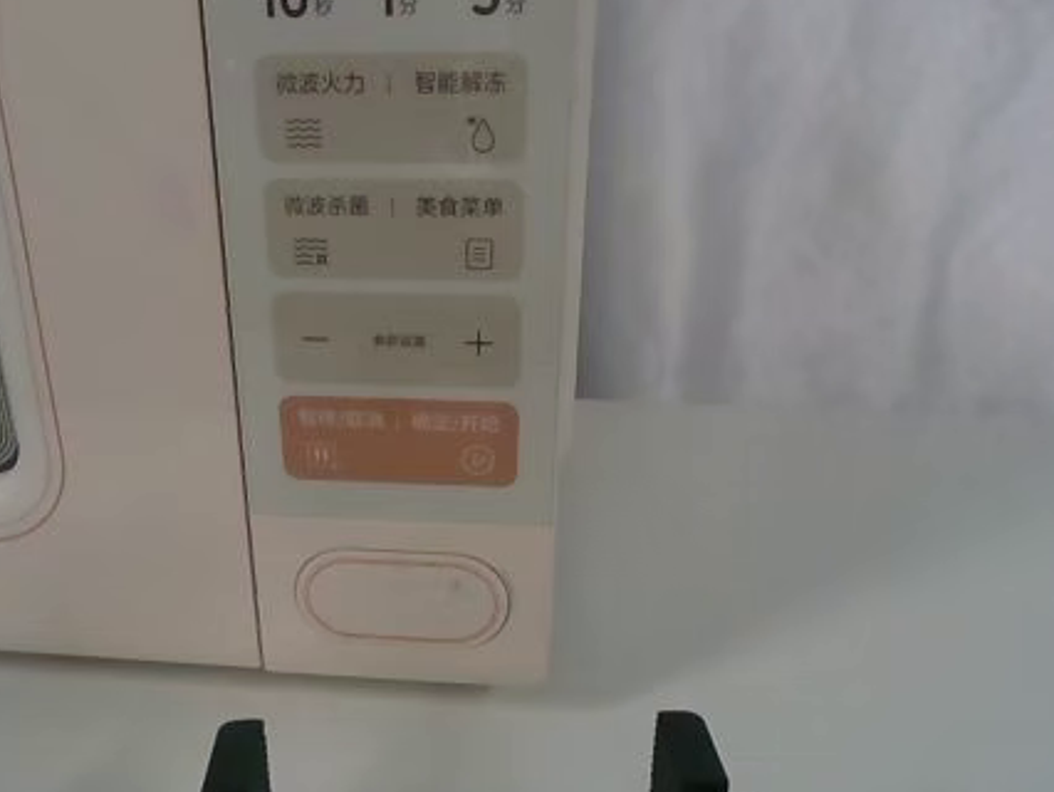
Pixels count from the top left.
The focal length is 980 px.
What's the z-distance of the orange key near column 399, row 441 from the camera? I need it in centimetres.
24.1 cm.
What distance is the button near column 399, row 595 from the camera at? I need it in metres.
0.260 m.
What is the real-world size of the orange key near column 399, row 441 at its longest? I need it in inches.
2.3 in.
